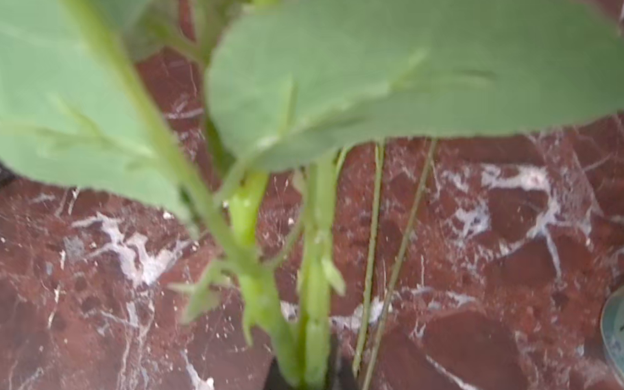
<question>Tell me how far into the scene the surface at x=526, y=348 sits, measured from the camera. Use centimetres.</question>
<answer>approx. 35.0cm</answer>
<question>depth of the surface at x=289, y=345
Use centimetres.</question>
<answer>approx. 8.7cm</answer>
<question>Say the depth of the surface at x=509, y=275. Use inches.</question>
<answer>approx. 14.1in</answer>
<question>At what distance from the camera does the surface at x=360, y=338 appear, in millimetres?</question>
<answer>approx. 354mm</answer>
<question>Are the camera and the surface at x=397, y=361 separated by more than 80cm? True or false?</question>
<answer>false</answer>
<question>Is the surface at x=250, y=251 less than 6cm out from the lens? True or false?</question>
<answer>false</answer>
